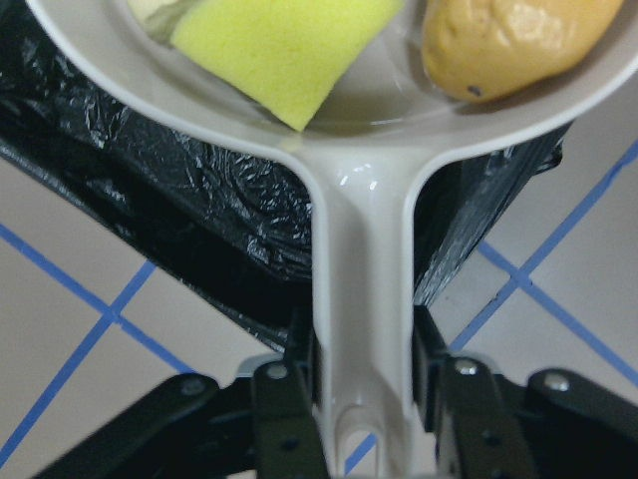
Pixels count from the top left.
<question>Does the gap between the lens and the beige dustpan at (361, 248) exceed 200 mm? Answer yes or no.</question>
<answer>no</answer>
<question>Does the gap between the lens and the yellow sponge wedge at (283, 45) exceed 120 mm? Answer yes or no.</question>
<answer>yes</answer>
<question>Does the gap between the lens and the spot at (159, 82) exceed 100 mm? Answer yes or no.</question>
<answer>yes</answer>
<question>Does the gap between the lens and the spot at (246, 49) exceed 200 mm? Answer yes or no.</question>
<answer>no</answer>
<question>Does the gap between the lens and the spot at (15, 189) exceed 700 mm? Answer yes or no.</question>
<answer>no</answer>
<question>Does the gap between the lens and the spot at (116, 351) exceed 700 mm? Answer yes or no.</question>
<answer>no</answer>
